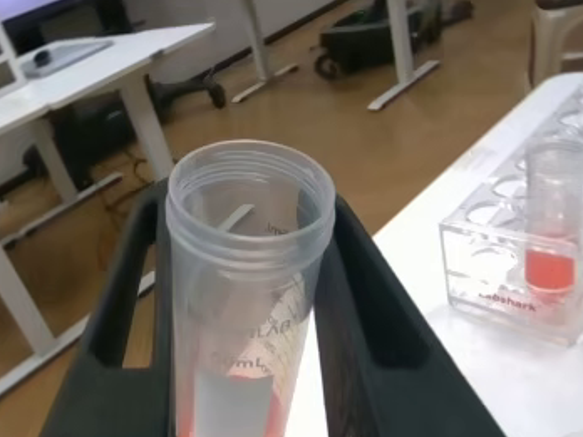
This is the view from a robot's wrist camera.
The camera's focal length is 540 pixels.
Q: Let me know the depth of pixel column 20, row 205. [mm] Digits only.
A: 2682
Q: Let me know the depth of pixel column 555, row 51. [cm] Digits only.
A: 185.0
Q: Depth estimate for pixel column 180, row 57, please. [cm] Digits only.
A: 362.7
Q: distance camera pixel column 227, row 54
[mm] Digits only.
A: 3934
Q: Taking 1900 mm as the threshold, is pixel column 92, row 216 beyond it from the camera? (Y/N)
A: Y.
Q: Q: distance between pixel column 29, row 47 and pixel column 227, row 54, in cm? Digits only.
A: 159.7
